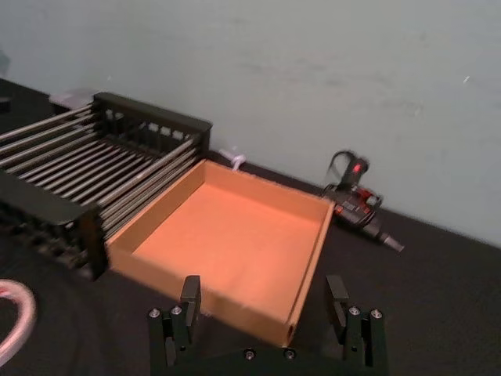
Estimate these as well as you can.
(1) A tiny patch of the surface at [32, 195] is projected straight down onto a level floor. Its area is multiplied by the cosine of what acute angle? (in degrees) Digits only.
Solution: 1
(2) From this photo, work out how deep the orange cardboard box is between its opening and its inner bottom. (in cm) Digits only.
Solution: 4
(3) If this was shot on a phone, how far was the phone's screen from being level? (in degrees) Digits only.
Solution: 56
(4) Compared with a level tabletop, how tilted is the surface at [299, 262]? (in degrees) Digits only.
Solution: 1
